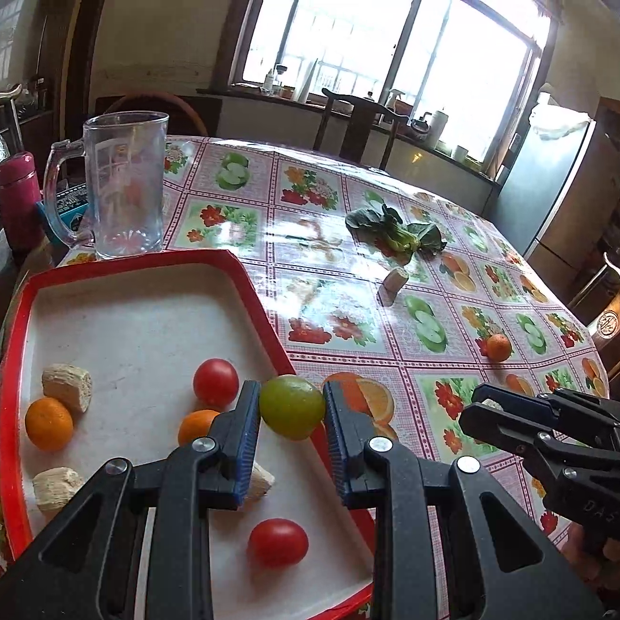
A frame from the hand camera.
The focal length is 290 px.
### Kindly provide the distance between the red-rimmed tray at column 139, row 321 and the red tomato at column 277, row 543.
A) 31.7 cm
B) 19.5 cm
B

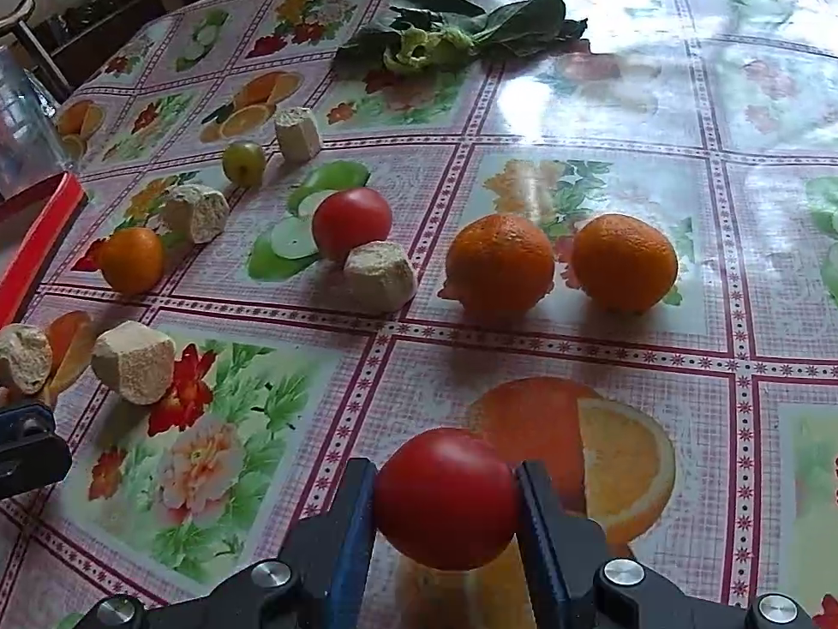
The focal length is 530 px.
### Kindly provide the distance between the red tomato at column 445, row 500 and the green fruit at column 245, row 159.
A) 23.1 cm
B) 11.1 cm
A

